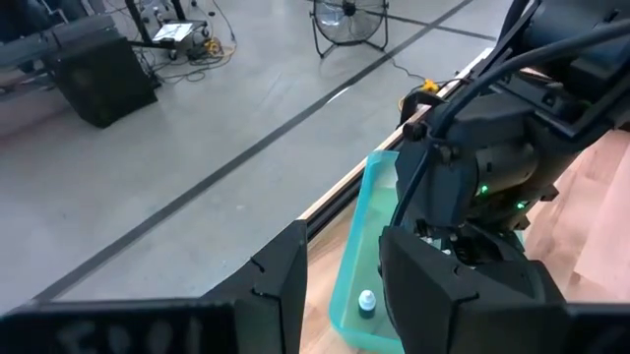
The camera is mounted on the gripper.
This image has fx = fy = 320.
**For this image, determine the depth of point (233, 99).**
7.7 feet

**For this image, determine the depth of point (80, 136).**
7.2 feet

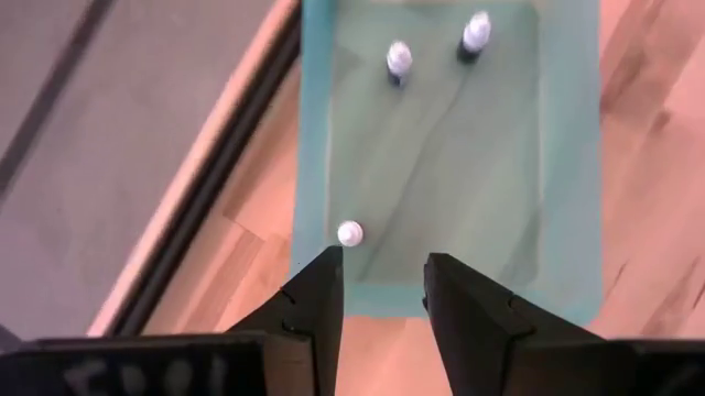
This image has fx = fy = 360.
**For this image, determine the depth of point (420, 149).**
0.9 feet

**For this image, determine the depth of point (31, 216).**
4.0 feet

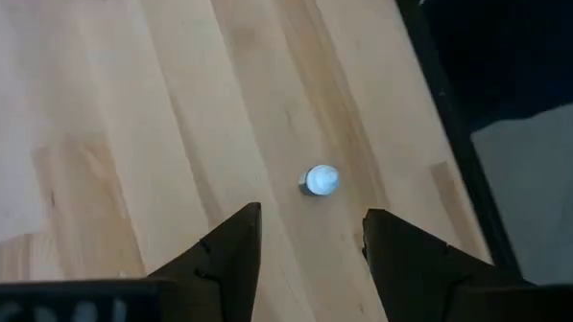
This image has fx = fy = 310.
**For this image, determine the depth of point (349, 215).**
0.7 feet

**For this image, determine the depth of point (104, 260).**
0.6 feet

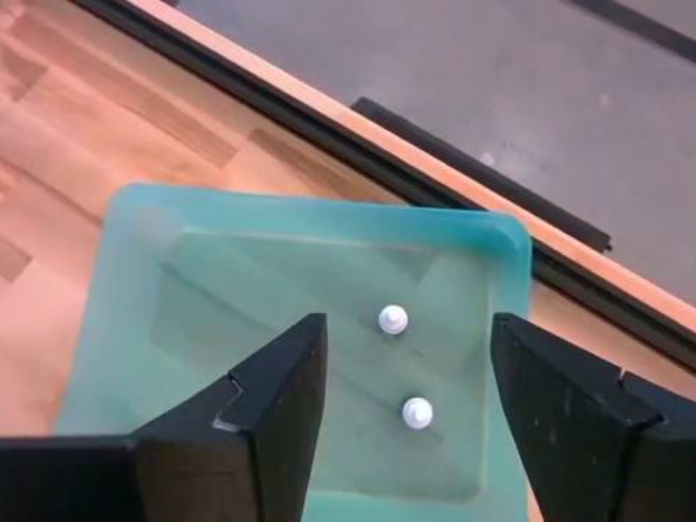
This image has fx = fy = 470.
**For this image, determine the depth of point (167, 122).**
1.2 feet

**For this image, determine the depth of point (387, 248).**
1.1 feet

